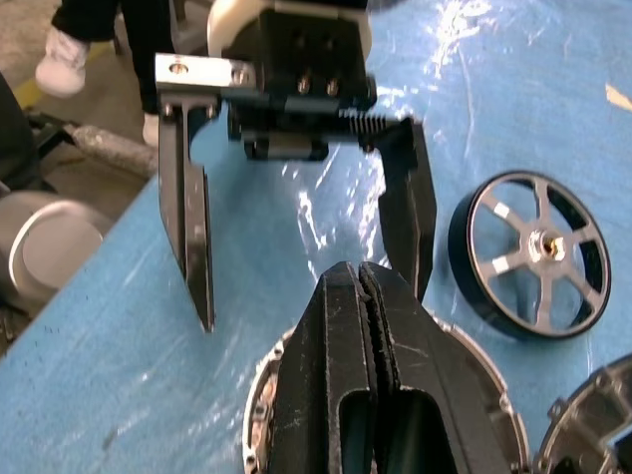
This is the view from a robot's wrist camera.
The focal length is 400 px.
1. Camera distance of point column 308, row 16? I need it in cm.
12.9 cm
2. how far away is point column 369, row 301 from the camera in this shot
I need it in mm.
73 mm
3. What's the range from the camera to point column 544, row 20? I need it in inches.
15.9 in
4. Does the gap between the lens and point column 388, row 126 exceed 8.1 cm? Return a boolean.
true
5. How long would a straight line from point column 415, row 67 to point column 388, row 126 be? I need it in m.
0.192 m
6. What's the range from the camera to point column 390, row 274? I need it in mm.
80 mm
